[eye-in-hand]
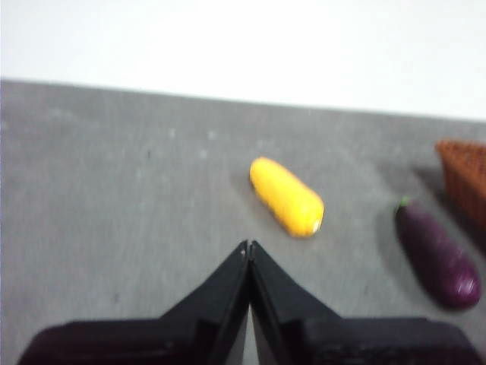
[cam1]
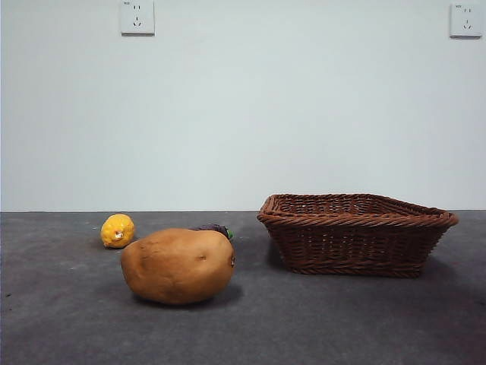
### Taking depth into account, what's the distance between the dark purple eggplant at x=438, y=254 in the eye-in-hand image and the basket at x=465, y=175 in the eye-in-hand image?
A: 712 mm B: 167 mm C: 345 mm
B

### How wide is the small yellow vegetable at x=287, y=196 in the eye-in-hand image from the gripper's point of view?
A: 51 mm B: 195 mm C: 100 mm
A

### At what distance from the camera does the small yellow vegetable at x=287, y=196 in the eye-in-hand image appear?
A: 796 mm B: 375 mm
B

